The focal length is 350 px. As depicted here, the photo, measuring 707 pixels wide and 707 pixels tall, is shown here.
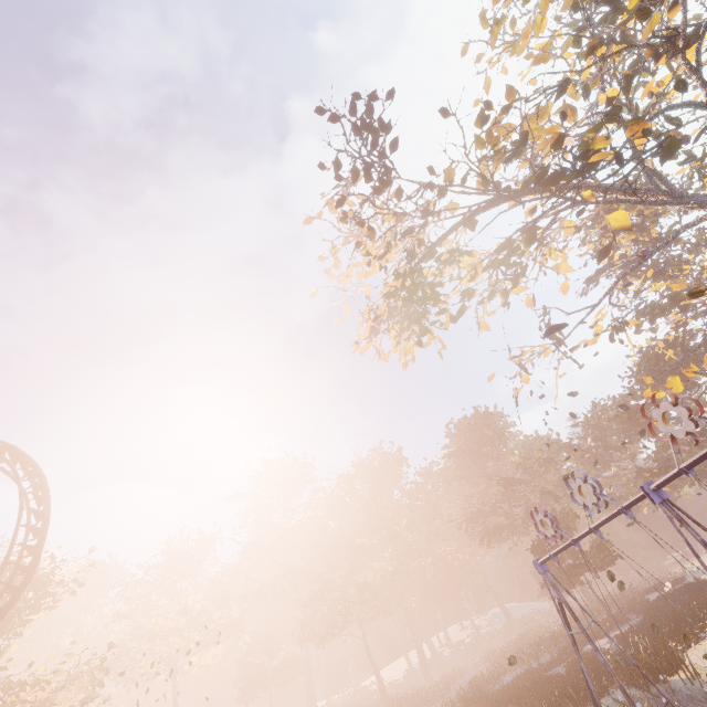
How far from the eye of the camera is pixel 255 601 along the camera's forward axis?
52938 mm

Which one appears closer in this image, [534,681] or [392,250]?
[392,250]

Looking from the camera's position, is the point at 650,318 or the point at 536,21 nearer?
the point at 536,21

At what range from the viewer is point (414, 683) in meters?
57.7

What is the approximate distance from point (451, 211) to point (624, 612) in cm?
3807

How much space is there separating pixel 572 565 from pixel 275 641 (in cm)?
4888

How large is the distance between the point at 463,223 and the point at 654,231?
2849 centimetres

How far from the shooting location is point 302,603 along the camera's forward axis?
5378 centimetres

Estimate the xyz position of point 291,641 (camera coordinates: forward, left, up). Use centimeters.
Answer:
(7394, 1305, -6019)

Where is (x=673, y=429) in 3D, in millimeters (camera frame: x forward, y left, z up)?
(7137, -6457, -1528)

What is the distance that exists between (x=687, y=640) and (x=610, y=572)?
4.56 metres

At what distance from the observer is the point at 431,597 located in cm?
7719

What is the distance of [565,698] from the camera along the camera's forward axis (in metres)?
17.2

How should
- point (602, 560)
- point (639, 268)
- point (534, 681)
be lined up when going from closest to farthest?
point (534, 681)
point (602, 560)
point (639, 268)

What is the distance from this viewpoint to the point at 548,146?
17016 millimetres

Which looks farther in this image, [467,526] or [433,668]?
[433,668]

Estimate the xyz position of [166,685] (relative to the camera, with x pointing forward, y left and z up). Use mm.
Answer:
(73938, 39164, -69432)

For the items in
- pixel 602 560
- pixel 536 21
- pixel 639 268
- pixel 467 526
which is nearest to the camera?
pixel 536 21

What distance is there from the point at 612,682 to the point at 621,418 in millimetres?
32732

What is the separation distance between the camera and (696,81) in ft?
36.3

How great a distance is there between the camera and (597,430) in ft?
167

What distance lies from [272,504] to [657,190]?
7210 cm

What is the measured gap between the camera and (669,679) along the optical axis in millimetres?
14430
